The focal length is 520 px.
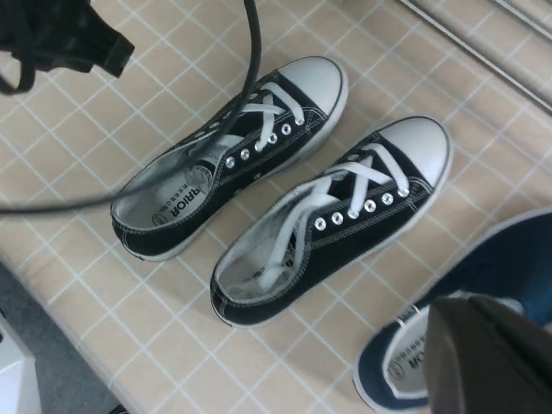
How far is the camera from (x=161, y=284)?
0.486 meters

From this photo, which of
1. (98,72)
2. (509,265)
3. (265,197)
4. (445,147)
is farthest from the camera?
(98,72)

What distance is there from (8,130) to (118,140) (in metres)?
0.118

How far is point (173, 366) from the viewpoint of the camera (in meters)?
0.462

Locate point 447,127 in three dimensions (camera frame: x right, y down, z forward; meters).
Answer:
(0.171, -0.079, 0.532)

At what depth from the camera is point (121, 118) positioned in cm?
54.3

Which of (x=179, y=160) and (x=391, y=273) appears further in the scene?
(x=391, y=273)

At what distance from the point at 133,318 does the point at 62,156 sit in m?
0.187

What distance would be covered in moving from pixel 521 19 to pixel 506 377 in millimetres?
579

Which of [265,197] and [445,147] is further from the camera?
[265,197]

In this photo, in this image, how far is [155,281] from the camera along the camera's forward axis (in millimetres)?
487

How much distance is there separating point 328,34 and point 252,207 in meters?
0.212

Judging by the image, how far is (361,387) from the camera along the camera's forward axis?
0.430m

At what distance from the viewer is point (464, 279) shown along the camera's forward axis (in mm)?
428

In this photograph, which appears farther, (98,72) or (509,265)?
(98,72)

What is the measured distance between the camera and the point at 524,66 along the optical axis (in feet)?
1.820

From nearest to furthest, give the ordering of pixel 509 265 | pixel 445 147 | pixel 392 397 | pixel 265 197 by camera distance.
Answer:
pixel 392 397 < pixel 509 265 < pixel 445 147 < pixel 265 197

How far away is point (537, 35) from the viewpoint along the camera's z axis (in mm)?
567

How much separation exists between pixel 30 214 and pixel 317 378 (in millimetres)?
316

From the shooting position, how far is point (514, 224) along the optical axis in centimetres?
46.7

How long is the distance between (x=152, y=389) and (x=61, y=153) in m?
0.255

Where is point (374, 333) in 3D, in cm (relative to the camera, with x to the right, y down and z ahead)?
(8.8, 11.4, 47.0)

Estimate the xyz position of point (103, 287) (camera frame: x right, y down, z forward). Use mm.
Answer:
(-162, 76, 486)
